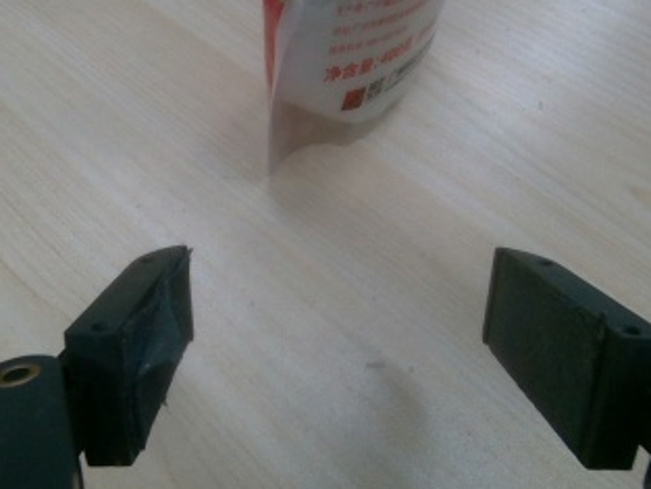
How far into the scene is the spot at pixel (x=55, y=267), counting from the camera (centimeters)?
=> Depth: 13.0 centimeters.
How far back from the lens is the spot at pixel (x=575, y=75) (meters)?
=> It's 0.221 meters away.
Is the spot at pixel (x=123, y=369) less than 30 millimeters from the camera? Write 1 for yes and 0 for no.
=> 0
